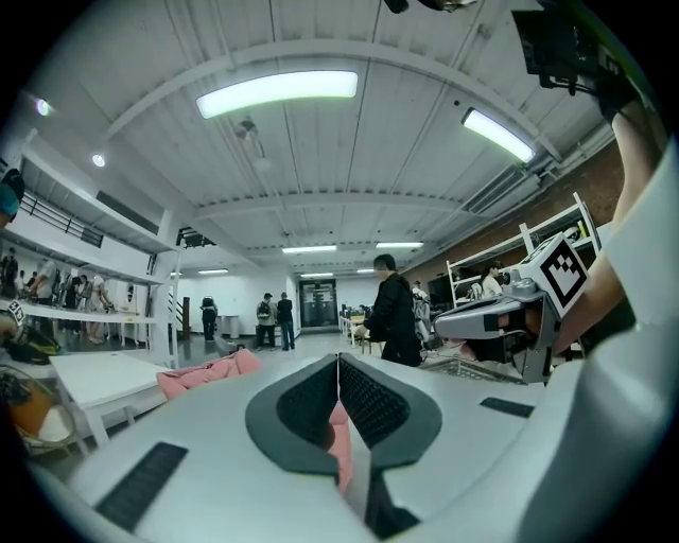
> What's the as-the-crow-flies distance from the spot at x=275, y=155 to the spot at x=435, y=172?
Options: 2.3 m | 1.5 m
2.3 m
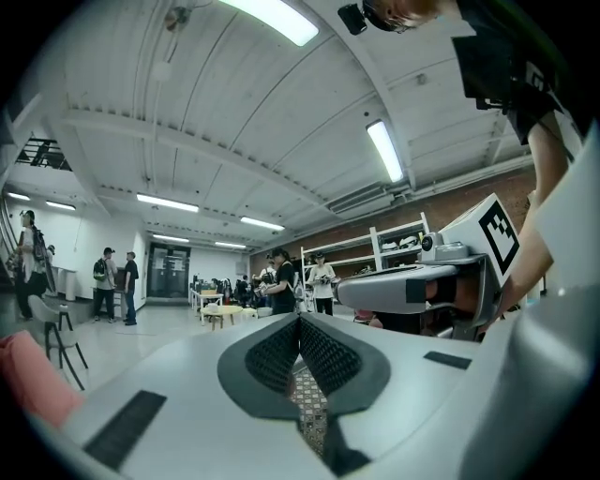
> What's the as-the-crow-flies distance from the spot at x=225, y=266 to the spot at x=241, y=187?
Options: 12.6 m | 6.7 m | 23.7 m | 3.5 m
3.5 m
